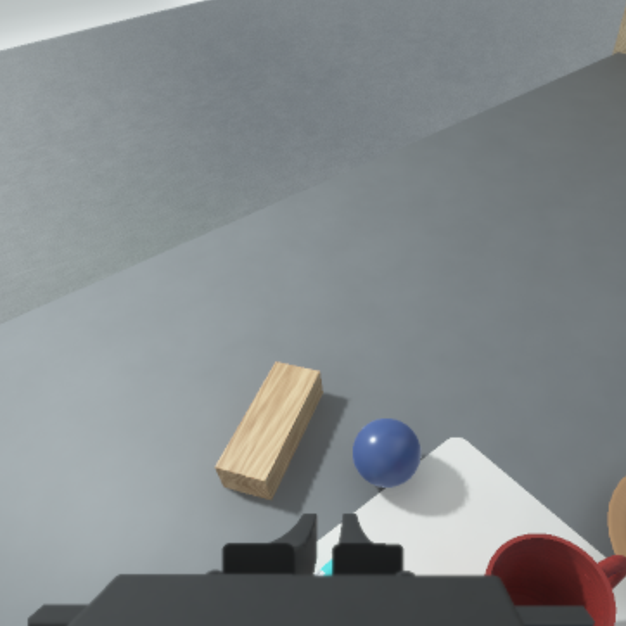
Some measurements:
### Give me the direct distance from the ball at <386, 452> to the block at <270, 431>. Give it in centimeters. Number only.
10.8

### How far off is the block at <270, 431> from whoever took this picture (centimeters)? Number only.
46.5

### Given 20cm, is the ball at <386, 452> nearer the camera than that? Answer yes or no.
No.

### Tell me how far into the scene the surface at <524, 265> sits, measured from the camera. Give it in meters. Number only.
0.646

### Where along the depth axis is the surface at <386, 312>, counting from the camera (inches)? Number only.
24.0

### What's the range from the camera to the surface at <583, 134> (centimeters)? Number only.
87.4

